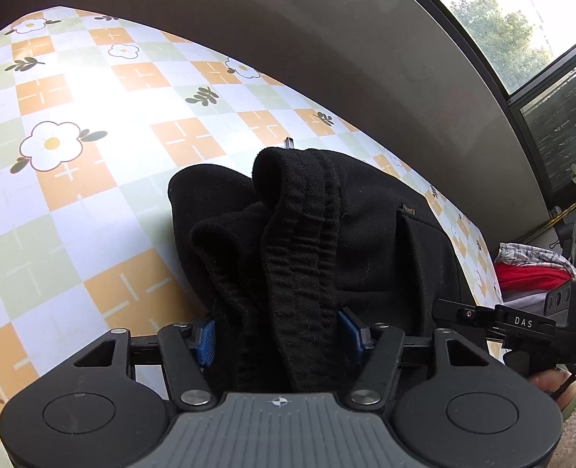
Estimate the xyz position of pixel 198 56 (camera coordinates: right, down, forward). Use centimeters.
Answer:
(-11.7, -23.9, 31.6)

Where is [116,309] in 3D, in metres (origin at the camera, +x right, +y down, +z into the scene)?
(-0.100, 0.043, 0.141)

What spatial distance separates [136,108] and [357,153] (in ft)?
1.06

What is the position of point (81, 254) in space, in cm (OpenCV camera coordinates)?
(-12.5, 1.1, 14.1)

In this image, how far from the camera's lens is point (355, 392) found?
0.197 ft

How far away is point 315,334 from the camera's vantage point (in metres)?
0.12

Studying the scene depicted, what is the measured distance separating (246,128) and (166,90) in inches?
3.81

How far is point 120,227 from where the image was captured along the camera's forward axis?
0.17 meters

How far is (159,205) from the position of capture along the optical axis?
19.2 centimetres

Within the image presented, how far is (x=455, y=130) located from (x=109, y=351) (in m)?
0.96

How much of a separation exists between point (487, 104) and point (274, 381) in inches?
37.07

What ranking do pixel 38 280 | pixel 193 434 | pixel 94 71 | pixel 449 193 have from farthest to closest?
pixel 449 193 → pixel 94 71 → pixel 38 280 → pixel 193 434

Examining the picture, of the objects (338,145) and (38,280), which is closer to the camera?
(38,280)

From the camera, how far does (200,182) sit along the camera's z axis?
0.17m

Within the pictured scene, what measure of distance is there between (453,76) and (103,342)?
2.855ft

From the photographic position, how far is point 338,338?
0.393ft

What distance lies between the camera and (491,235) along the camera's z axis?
1.14m

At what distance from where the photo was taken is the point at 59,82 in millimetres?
173

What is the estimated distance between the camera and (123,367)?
6.5 centimetres

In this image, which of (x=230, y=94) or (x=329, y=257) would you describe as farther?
(x=230, y=94)

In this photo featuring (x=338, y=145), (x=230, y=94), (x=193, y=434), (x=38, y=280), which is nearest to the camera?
(x=193, y=434)

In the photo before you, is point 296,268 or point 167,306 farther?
point 167,306

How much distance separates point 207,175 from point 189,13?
0.57 meters
